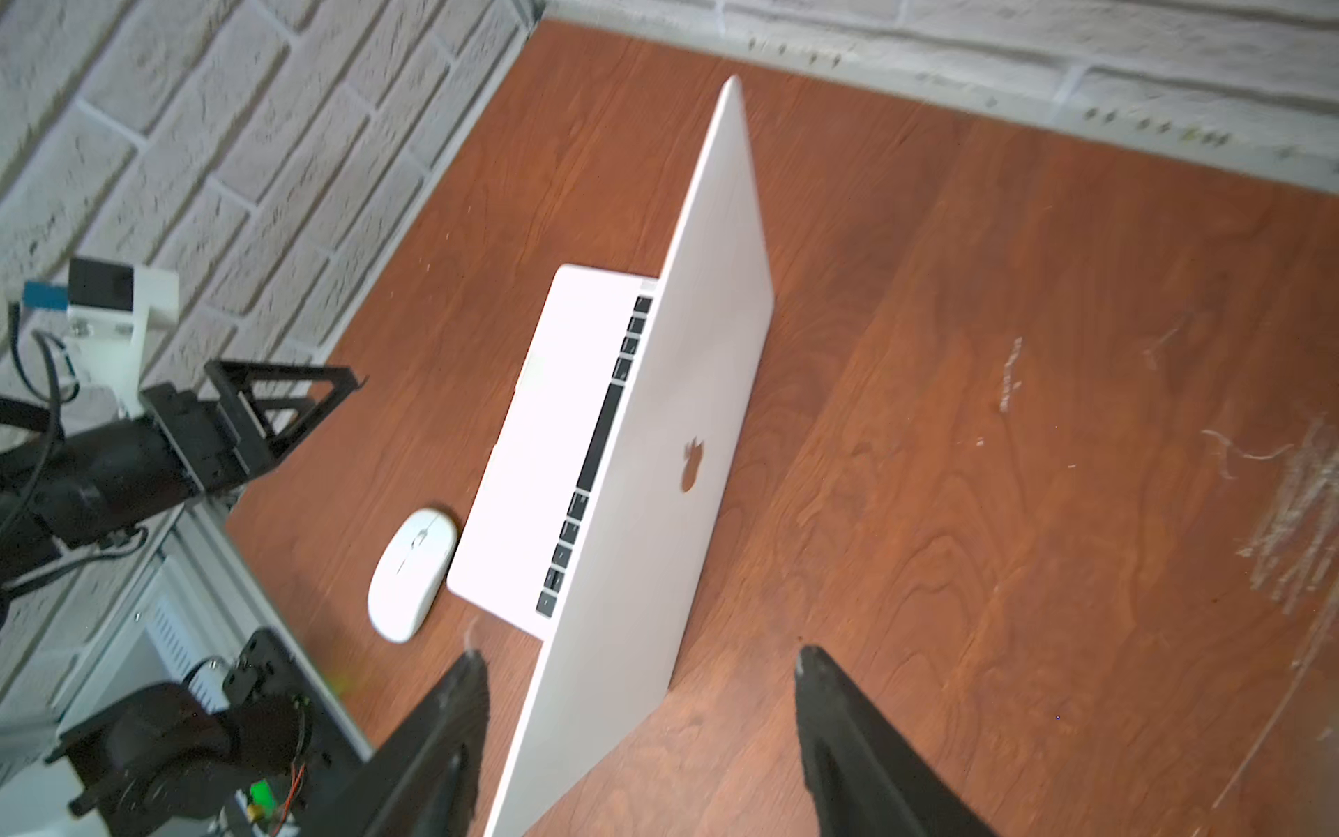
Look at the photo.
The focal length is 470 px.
The white mouse: how wide?
Options: 6.0 centimetres | 12.9 centimetres | 27.9 centimetres
6.0 centimetres
What distance is the white mouse from the camera at?
Options: 9.2 centimetres | 19.7 centimetres | 4.3 centimetres | 42.4 centimetres
42.4 centimetres
